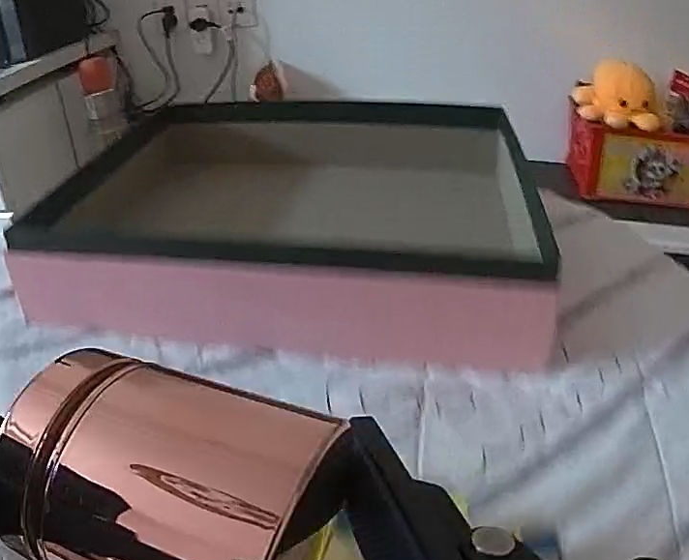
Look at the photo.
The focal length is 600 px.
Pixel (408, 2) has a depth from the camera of 120.2 cm.
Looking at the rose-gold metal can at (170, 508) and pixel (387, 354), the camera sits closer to the rose-gold metal can at (170, 508).
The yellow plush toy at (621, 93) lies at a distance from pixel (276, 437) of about 118.5 cm.
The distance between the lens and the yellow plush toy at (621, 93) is 104.8 cm.
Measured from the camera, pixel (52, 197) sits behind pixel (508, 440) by 8.5 cm.
